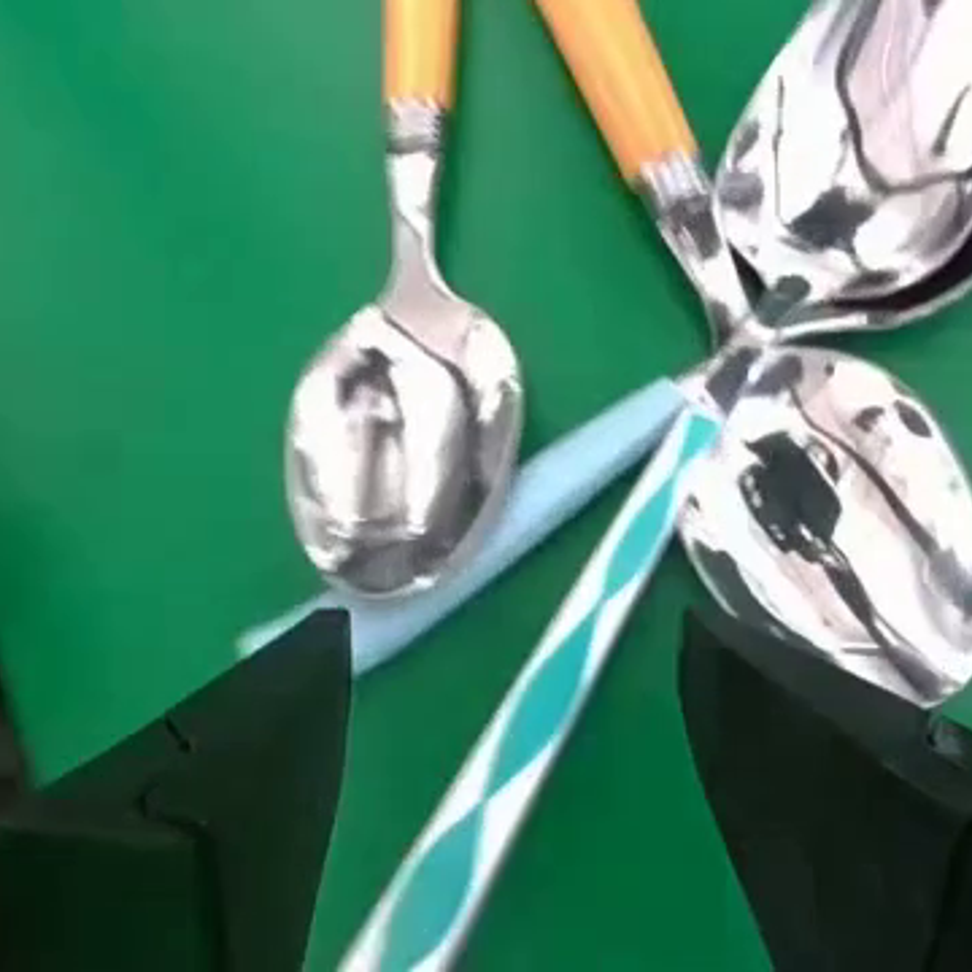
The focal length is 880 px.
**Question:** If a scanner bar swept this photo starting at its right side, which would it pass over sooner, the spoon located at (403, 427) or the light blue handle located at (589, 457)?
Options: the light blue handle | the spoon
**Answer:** the light blue handle

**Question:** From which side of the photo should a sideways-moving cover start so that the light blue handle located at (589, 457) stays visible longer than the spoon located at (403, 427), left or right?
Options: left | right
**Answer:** left

